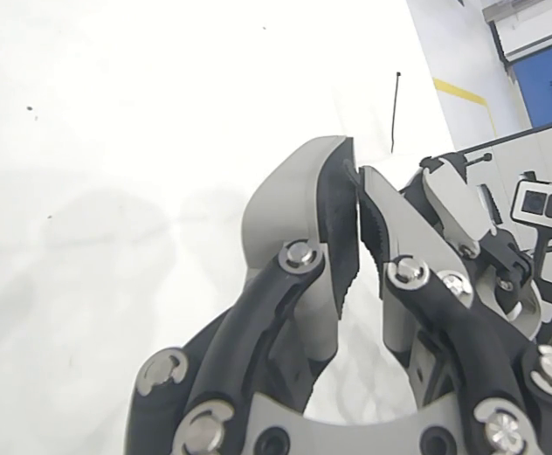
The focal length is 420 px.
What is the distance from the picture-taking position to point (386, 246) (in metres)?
0.094

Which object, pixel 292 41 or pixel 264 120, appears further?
pixel 292 41

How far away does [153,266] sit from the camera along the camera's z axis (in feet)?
0.743

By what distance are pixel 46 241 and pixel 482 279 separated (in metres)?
0.209

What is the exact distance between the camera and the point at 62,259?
199mm

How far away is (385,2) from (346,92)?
0.841 ft

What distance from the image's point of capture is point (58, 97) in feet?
0.676

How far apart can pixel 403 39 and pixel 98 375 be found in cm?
57.2

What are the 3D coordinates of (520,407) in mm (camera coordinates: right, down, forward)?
(40, 29, 62)

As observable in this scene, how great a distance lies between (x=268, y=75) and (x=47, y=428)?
252 mm

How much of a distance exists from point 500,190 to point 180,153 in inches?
39.98

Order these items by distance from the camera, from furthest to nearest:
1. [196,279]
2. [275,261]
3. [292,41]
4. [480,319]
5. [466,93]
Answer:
1. [466,93]
2. [292,41]
3. [196,279]
4. [275,261]
5. [480,319]

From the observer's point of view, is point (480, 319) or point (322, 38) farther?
point (322, 38)

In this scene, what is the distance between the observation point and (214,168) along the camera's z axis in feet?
0.867

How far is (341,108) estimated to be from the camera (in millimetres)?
392

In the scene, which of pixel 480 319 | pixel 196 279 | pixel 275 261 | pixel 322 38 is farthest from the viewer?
pixel 322 38

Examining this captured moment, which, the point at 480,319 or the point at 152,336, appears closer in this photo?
the point at 480,319

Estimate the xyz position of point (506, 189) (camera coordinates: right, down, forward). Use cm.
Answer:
(63.8, -9.9, 98.7)

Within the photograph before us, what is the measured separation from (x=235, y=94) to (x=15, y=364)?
193 millimetres

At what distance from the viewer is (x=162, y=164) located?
239mm

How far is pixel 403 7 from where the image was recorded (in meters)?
0.592

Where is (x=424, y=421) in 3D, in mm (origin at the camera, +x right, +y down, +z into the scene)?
(24, 31, 65)

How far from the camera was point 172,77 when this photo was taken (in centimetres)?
25.3
